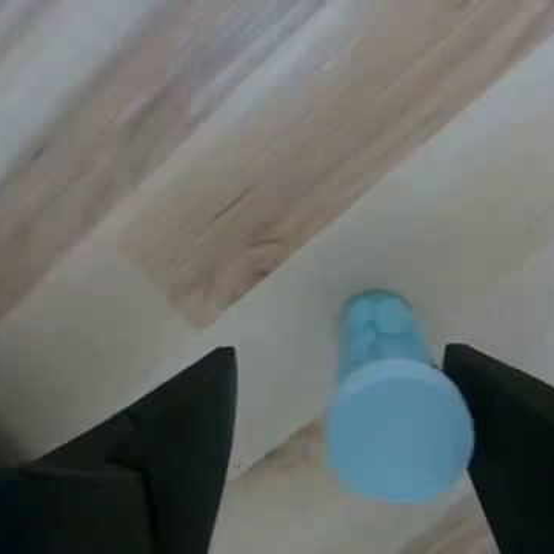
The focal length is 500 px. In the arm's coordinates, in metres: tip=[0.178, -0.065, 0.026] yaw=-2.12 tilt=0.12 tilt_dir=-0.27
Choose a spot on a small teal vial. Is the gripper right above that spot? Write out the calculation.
Small teal vial: pixel (394, 403)
Spot straight below the gripper: (340, 368)
Error right in the picture ≈ 0.009 m
Error up in the picture ≈ 0.002 m
Picture right, in the arm's axes = (cos(yaw), sin(yaw)) = (cos(-2.12), sin(-2.12)) = (-0.522, -0.853)
Picture up, in the arm's axes = (-sin(yaw), cos(yaw)) = (0.853, -0.522)
Move = error right × picture right + error up × picture up = 0.009 × (-0.522, -0.853) + 0.002 × (0.853, -0.522) = (-0.003, -0.009) m
New position = tip + move = (0.178, -0.065) + (-0.003, -0.009) = (0.175, -0.074) m
Length of the move = √((-0.003)² + (-0.009)²) = 0.009 m
Lined up (within 0.02 m)? 0.009 < 0.02, so yes
